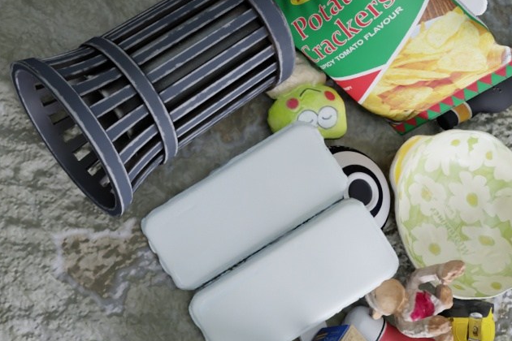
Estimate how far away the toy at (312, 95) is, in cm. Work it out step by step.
Opposite edges: (298, 52), (338, 138)
Actual size ≈ 10.5 cm
Size in pixels = √((338 - 298)² + (138 - 52)²) = 95 px
Focal length ≈ 750 px
Depth = focal length · actual size / size in pixels = 750 · 10.5 / 95 = 82.9 cm
